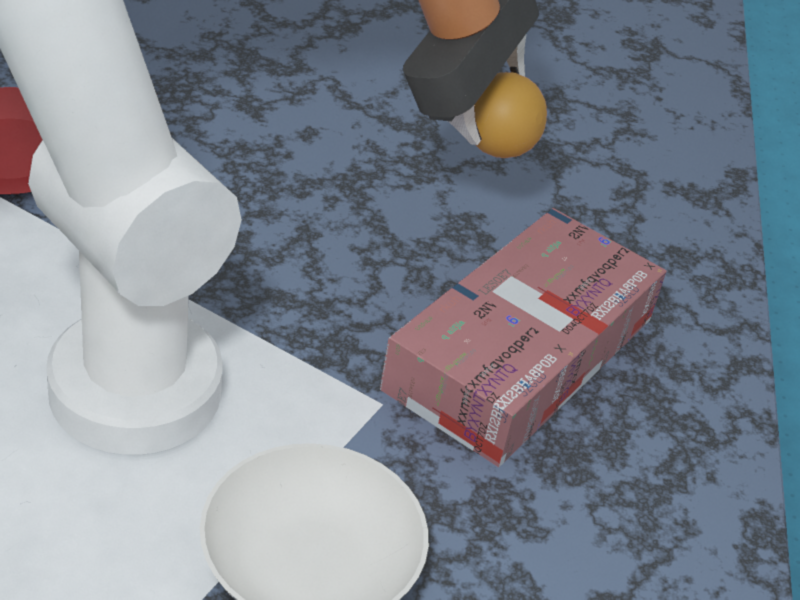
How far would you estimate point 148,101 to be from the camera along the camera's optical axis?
0.763 m

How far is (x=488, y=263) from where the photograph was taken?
1.036 metres

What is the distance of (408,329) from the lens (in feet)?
3.174

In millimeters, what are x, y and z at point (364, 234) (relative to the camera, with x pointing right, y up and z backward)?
(-30, 56, -1131)

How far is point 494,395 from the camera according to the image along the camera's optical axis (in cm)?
92.8

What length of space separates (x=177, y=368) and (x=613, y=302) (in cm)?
33.5

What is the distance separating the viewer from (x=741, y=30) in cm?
148.5

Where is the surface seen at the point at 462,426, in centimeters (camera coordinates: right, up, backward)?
(4.5, -9.1, -95.5)

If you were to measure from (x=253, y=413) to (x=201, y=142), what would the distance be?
0.334 metres

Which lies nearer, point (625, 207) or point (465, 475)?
point (465, 475)

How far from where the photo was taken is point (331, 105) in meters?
1.270

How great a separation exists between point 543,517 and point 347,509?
5.42 inches

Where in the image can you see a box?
(521,334)

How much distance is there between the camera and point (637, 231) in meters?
1.183

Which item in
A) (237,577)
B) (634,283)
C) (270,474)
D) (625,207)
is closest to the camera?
(237,577)

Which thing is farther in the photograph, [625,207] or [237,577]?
[625,207]

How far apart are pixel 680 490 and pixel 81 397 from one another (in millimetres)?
427

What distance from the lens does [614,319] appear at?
1006mm
